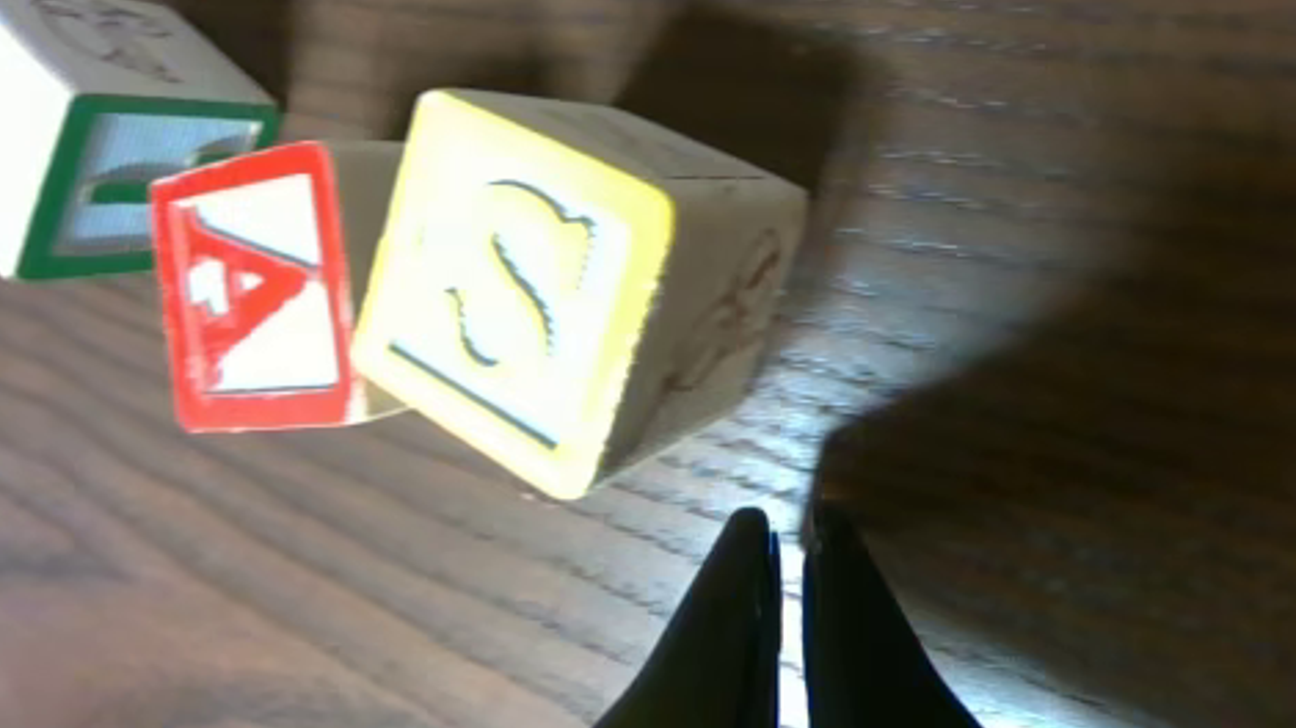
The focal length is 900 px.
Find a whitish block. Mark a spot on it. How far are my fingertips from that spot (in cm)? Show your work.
Where the fingertips would meet: pixel (770, 581), depth ≈ 9.5 cm
Whitish block: pixel (268, 219), depth ≈ 9.1 cm
Forward = object depth - fingertip depth = 9.1 - 9.5 = -0.4 cm
Right of the fingertips ≈ -5.2 cm
Down from the fingertips ≈ -3.8 cm
Distance = sqrt(forward^2 + right^2 + down^2) = sqrt((-0.4)^2 + (-5.2)^2 + (-3.8)^2) = 6.5 cm
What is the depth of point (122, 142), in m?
0.12
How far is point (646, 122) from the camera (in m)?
0.10
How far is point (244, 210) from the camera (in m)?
0.09
